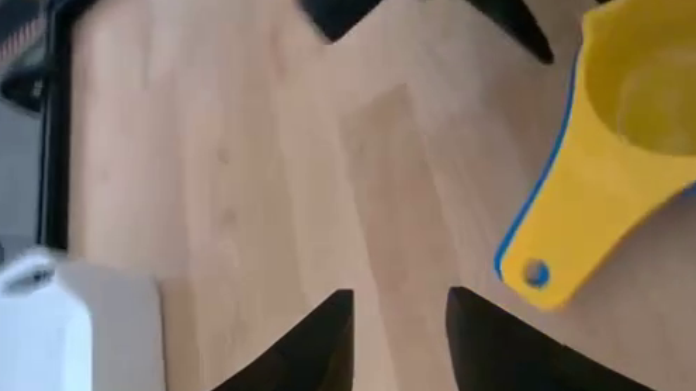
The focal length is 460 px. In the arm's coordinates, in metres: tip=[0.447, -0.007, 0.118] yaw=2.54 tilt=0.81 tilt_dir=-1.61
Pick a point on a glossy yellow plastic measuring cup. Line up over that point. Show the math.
Glossy yellow plastic measuring cup: at (688, 111)
Going straight down, the gripper lands at: (511, 346)
Gap right in the image ≈ 0.082 m
Gap up in the image ≈ 0.090 m
Image right, in the arm's axes = (cos(yaw), sin(yaw)) = (cos(2.54), sin(2.54)) = (-0.824, 0.566)
Image up, in the arm's axes = (-sin(yaw), cos(yaw)) = (-0.566, -0.824)
Move = gap right * image right + gap up * image up = 0.082 * (-0.824, 0.566) + 0.090 * (-0.566, -0.824) = (-0.119, -0.028) m
Goal = tip + move = (0.447, -0.007) + (-0.119, -0.028) = (0.328, -0.035) m
Length of the move = sqrt((-0.119)^2 + (-0.028)^2) = 0.122 m
Lined up before the move (within 0.02 m)? 0.122 >= 0.02, so no
